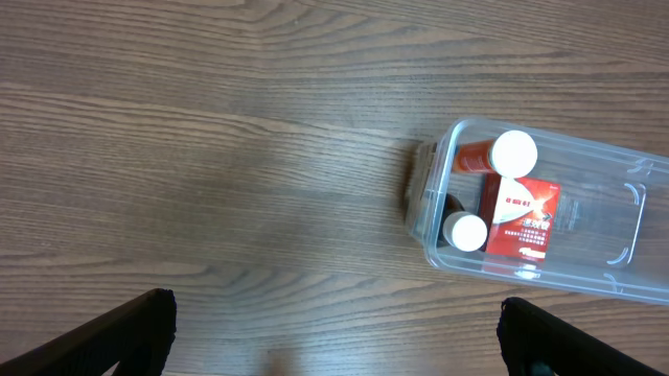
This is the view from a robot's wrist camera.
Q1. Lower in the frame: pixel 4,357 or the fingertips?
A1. Pixel 4,357.

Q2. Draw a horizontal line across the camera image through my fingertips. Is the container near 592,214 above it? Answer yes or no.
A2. Yes.

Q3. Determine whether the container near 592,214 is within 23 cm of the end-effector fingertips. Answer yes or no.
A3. No.

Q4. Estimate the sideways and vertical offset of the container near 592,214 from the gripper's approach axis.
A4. Right 31.2 cm and down 13.7 cm.

